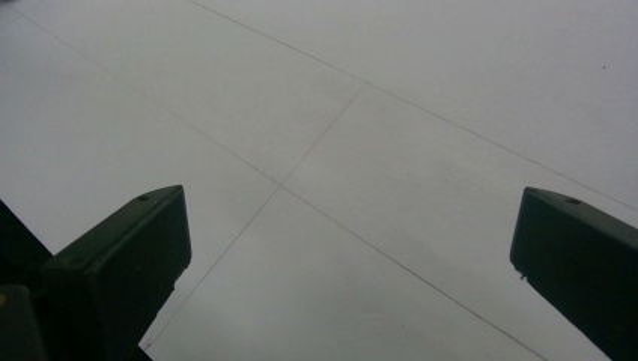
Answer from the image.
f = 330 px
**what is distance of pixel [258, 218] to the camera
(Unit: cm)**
Looks like 18.8 centimeters.

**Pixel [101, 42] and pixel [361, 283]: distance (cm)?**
Looks like 27.8 centimeters.

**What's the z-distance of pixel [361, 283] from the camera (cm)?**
16.7 centimeters or so.

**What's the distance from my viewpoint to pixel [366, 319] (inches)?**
Around 6.3 inches.

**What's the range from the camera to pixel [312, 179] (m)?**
It's 0.195 meters away.

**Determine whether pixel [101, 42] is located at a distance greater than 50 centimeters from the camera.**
no

